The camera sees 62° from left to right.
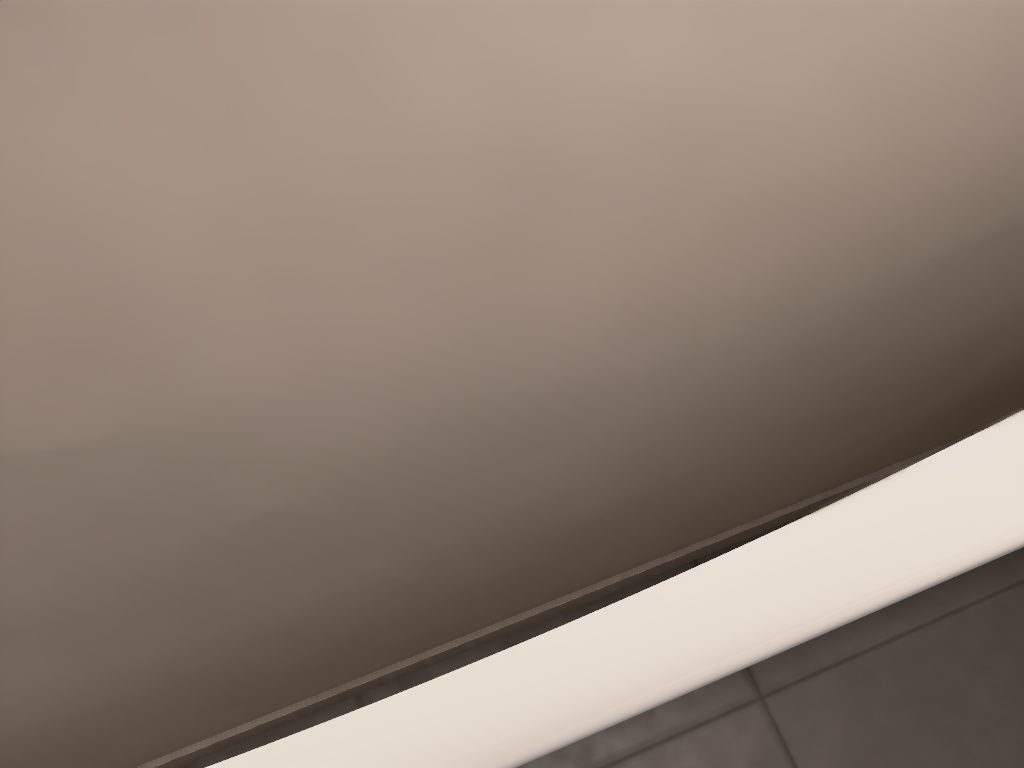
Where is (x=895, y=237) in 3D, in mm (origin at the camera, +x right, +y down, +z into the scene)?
(250, -95, 557)

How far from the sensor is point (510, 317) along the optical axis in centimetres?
45.0

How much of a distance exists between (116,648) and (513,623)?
2.370 feet

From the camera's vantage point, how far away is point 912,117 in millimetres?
426

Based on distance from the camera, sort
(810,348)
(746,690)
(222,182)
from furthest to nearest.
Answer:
(746,690) → (810,348) → (222,182)

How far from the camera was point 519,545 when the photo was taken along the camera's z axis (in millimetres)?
918

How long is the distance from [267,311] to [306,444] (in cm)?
14.6

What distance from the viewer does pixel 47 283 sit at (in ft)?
0.972

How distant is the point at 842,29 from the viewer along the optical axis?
34.2cm

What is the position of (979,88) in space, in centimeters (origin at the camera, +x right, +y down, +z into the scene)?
(23.3, -14.7, 42.7)

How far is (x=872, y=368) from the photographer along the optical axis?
0.831m

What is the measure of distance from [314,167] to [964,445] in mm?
299

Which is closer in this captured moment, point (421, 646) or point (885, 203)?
point (885, 203)

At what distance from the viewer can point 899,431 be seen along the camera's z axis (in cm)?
119.4

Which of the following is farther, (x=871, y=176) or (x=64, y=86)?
(x=871, y=176)

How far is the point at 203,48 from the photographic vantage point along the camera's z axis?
0.783 feet

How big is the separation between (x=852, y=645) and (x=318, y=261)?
1.343 meters

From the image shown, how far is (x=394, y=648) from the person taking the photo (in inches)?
46.24

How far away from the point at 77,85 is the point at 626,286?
11.78 inches

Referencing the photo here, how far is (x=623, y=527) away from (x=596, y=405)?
46.0 centimetres

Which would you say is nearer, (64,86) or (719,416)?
(64,86)

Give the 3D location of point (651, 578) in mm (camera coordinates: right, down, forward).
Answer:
(237, 331, 1456)

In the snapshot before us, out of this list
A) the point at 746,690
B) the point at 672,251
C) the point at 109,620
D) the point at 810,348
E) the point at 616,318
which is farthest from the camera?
the point at 746,690
